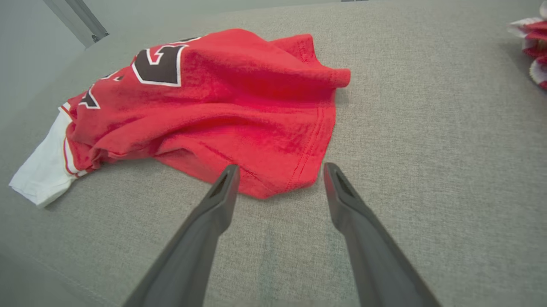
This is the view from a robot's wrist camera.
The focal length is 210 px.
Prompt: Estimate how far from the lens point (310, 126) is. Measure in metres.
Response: 0.182

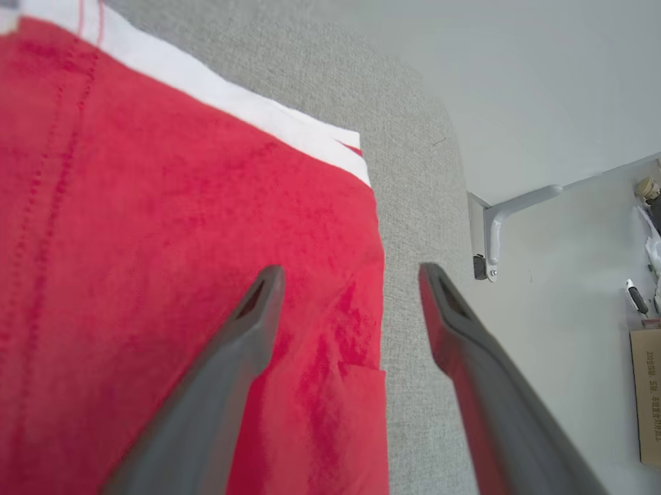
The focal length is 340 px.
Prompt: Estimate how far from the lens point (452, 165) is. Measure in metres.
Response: 0.309

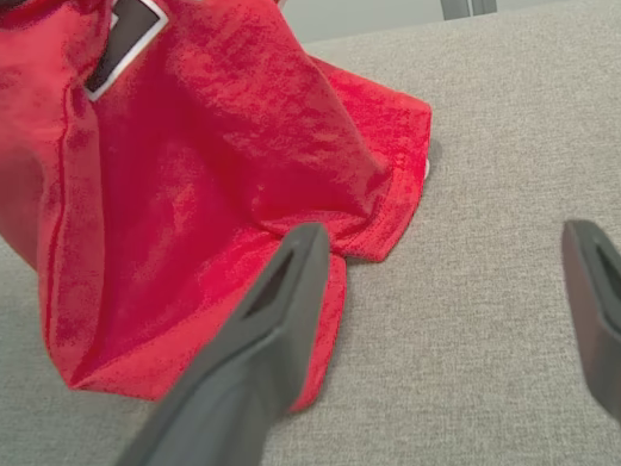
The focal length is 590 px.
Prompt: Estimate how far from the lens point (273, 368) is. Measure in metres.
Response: 0.086

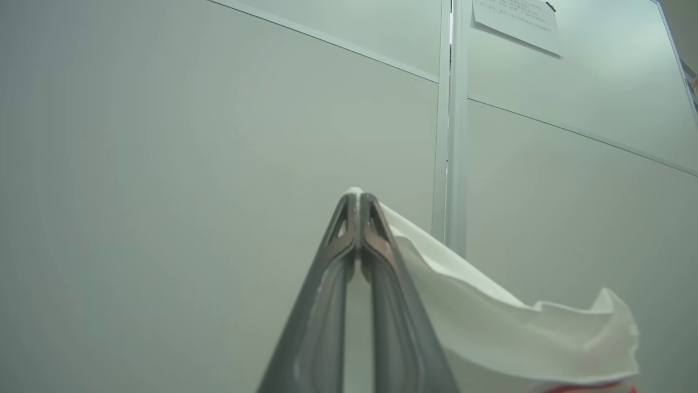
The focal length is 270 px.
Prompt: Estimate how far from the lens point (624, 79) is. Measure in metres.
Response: 0.688

